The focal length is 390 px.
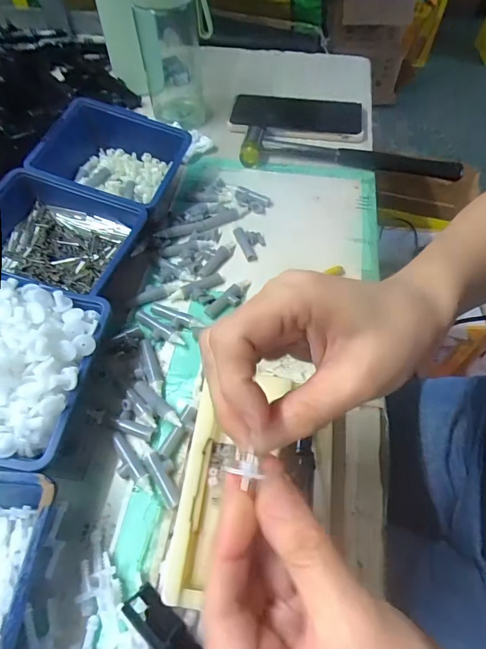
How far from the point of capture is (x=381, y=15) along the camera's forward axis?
1606mm

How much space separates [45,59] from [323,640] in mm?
695

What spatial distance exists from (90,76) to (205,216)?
0.288m

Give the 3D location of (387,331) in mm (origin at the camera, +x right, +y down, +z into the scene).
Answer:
(58, 3, 159)

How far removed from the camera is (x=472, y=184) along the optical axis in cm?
87.2

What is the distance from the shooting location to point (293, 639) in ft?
0.481

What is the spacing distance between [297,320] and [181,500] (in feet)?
0.477

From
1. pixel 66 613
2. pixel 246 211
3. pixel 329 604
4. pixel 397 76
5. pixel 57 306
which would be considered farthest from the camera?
pixel 397 76

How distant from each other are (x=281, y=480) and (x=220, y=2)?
784 millimetres

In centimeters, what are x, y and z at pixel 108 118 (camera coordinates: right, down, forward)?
(-13.6, -20.8, 39.8)

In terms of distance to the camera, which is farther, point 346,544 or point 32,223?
point 32,223

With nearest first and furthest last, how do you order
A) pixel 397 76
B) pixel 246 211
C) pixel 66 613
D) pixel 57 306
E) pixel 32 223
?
pixel 66 613
pixel 57 306
pixel 32 223
pixel 246 211
pixel 397 76

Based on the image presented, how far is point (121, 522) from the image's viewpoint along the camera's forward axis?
245mm

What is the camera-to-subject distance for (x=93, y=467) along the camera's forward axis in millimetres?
264

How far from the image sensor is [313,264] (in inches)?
14.60

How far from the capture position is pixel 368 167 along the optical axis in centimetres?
43.4

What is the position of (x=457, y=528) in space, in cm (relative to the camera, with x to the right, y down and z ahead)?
(17.2, 16.4, 31.7)

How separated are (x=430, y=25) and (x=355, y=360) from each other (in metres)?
2.399

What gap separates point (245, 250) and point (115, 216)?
4.72 inches

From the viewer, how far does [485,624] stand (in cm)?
24.8

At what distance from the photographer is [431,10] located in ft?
5.852

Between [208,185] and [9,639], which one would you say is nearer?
[9,639]

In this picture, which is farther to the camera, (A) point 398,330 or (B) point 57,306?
(B) point 57,306
